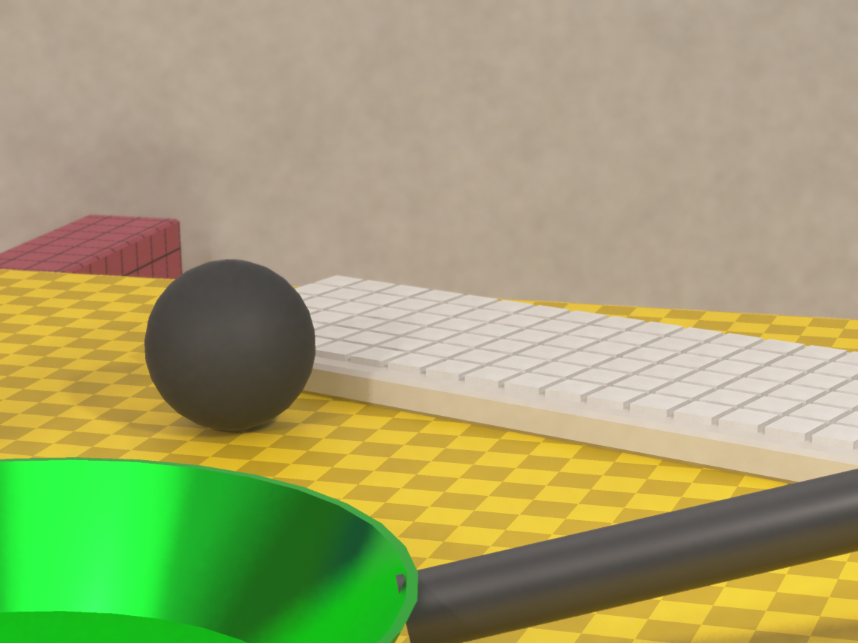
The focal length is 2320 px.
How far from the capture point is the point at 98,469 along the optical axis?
727 mm

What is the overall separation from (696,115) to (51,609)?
2.37 m

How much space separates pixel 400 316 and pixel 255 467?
6.59 inches

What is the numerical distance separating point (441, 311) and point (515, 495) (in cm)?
20.5

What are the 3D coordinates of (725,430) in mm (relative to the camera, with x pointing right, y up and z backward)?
(108, -40, -848)

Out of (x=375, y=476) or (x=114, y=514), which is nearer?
(x=114, y=514)

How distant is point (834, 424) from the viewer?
851mm

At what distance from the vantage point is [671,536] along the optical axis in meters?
0.62

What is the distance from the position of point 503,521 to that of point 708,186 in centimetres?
227.5

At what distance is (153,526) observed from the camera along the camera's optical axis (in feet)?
2.35

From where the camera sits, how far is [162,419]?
92.7 cm

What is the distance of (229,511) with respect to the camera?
70.8 centimetres

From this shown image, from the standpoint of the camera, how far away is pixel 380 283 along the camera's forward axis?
1.07 m

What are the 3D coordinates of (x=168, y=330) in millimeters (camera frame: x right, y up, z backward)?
(-99, -3, -882)

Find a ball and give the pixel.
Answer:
(229,344)

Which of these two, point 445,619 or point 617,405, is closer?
point 445,619

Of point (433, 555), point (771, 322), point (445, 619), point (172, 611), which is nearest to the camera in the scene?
point (445, 619)

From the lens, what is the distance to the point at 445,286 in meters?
3.06
